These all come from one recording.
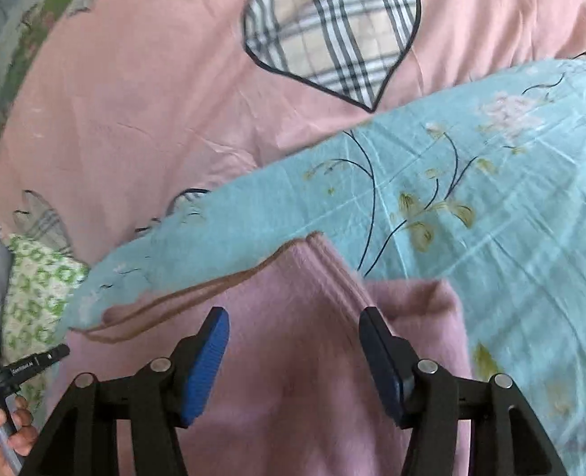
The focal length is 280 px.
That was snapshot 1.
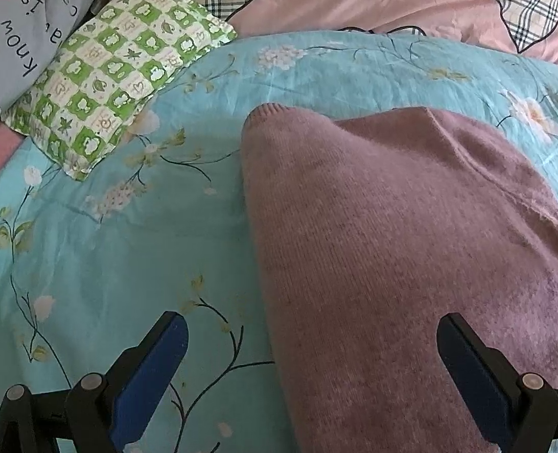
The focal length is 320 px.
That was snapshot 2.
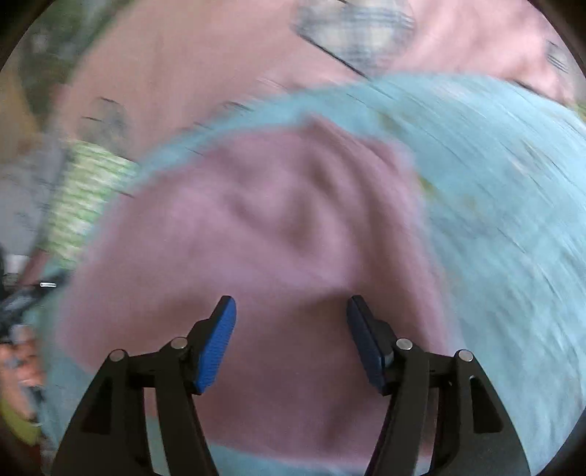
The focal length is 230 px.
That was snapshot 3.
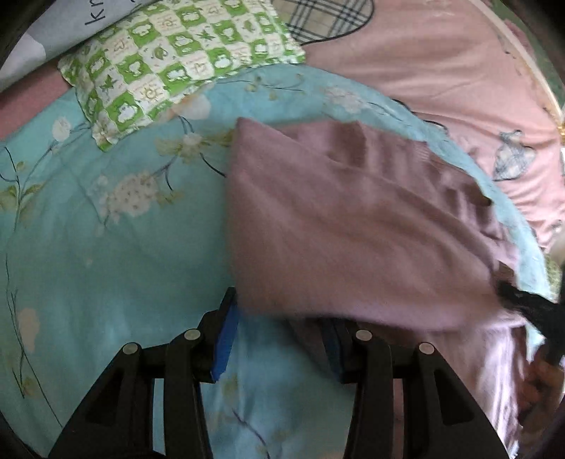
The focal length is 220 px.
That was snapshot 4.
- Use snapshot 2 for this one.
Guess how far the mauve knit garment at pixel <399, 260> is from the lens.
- 5.9 inches
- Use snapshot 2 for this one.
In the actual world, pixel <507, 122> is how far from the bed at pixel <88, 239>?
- 20.0 inches
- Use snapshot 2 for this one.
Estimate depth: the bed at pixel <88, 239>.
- 10.3 inches
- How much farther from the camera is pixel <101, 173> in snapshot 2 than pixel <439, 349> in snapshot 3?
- 9.7 inches
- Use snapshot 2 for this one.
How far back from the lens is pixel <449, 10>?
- 15.8 inches
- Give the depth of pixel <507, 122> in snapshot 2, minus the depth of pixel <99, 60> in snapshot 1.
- 3.8 inches
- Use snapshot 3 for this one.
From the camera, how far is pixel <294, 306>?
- 5.1 inches
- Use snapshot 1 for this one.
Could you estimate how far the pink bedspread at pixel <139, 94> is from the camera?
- 10.3 inches
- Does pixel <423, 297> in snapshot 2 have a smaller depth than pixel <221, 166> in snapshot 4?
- Yes
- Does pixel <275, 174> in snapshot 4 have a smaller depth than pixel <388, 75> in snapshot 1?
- Yes
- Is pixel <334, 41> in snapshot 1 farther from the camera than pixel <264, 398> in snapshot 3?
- Yes
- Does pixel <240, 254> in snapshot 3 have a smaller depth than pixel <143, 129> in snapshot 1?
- Yes
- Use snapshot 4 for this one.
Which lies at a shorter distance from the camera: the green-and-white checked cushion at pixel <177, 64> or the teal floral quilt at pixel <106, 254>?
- The teal floral quilt
